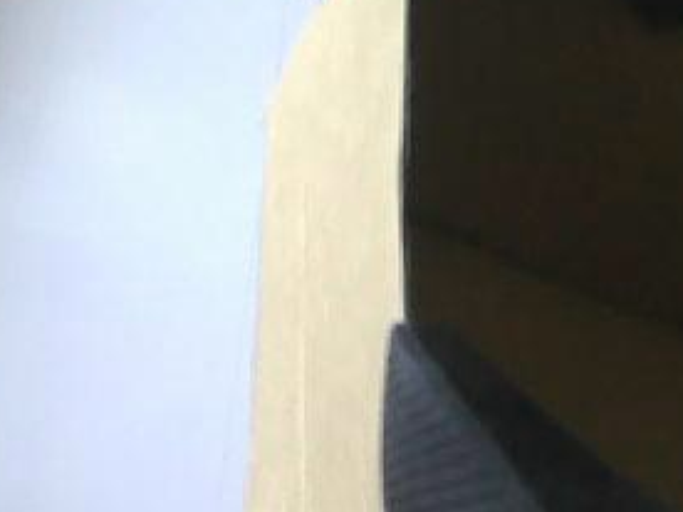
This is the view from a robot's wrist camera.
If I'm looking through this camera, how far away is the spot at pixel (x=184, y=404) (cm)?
Roughly 253.2 cm

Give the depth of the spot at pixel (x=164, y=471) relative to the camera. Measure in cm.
Roughly 253.4 cm

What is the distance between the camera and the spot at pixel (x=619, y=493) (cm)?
Roughly 9.1 cm

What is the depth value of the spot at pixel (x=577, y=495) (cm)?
Roughly 9.0 cm

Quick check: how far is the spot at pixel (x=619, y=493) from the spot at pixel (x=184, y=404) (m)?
Roughly 2.480 m

